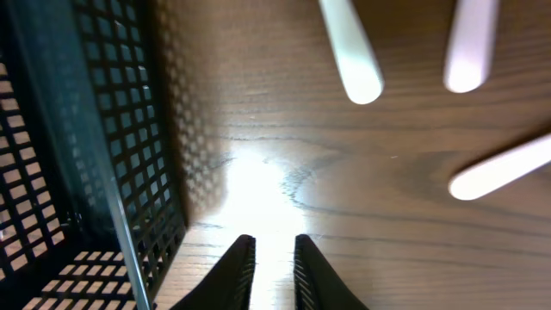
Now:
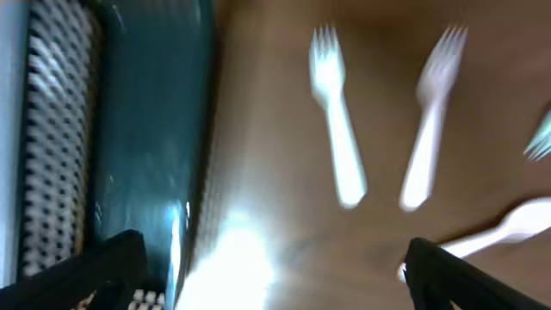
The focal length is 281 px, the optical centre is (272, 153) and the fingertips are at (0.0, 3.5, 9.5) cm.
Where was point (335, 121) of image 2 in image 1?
out of view
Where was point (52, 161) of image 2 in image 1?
out of view
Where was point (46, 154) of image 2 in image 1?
out of view
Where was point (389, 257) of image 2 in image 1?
[435, 168]
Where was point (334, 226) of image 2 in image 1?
[350, 138]
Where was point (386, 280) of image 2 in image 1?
[433, 202]
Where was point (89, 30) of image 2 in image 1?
out of view
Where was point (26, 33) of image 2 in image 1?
out of view
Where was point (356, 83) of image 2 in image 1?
out of view
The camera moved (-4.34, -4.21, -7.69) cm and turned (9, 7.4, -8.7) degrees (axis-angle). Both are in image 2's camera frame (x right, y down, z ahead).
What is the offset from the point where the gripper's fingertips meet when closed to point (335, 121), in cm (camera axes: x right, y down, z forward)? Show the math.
Match in image 1: out of view, so can't triangulate
Depth ≈ 26.9 cm
Right of the camera = (x − centre x) × depth ÷ focal length = (335 − 272) × 26.9 ÷ 281 = 6.0 cm
Down from the camera = (y − centre y) × depth ÷ focal length = (121 − 153) × 26.9 ÷ 281 = -3.1 cm
From the fingertips = (right, down, depth) − fingertips = (6.0, -3.1, 26.9) − (0.0, 3.5, 9.5) = (6.0, -6.6, 17.4) cm
If I closed now, would that point be between the fingertips? no
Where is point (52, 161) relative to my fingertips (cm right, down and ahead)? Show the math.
Match in image 1: out of view, so can't triangulate
Depth ≈ 22.4 cm
Right of the camera ≈ -17.8 cm
Down from the camera ≈ 0.6 cm
From the fingertips = (right, down, depth) − fingertips = (-17.8, 0.6, 22.4) − (0.0, 3.5, 9.5) = (-17.8, -2.9, 12.9) cm
If I closed now, would that point be between the fingertips? no
